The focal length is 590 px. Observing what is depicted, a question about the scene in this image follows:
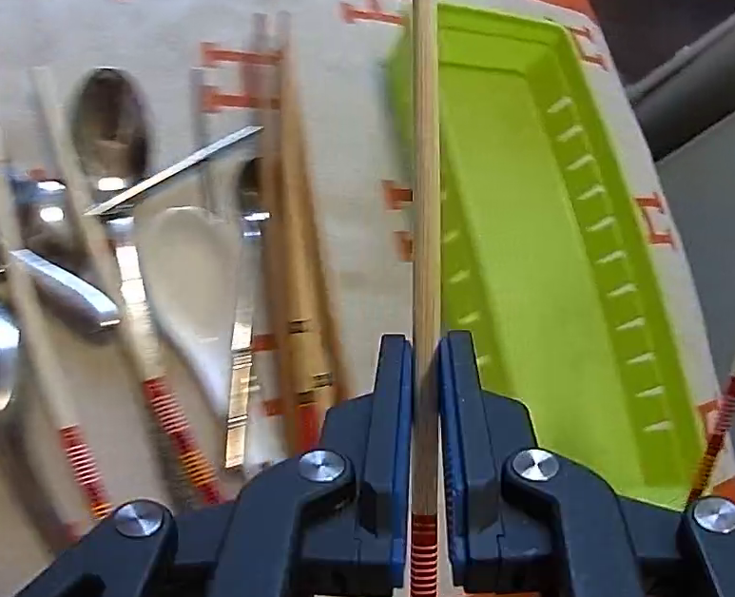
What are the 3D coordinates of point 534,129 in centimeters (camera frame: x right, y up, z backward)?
(10.7, 10.7, -35.2)

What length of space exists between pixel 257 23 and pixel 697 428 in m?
0.33

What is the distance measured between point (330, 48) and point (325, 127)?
0.178 feet

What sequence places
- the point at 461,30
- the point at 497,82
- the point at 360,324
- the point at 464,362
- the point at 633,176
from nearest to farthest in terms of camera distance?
the point at 464,362
the point at 360,324
the point at 461,30
the point at 497,82
the point at 633,176

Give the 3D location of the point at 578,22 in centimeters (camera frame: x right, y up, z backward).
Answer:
(17.1, 22.0, -41.3)

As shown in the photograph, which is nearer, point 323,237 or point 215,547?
point 215,547

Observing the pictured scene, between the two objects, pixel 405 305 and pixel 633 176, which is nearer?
pixel 405 305

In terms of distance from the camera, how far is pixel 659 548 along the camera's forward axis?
6.4 centimetres

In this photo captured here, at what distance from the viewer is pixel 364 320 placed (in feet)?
0.90

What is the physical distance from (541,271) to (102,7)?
285mm

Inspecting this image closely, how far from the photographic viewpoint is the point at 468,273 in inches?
10.43

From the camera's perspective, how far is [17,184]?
0.22m

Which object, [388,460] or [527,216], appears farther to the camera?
[527,216]

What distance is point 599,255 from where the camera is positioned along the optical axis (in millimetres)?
326

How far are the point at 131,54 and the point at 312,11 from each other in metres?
0.11

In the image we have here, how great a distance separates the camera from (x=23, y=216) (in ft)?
0.71

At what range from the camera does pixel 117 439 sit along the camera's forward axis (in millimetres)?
219

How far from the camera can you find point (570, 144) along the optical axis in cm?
33.6

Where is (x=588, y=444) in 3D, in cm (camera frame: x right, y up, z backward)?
(11.9, -8.4, -30.0)

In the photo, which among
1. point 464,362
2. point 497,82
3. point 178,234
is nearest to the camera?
point 464,362

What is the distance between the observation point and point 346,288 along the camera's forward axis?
0.905 feet

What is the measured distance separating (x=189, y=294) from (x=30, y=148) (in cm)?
10.2

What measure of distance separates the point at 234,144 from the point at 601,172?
0.21m
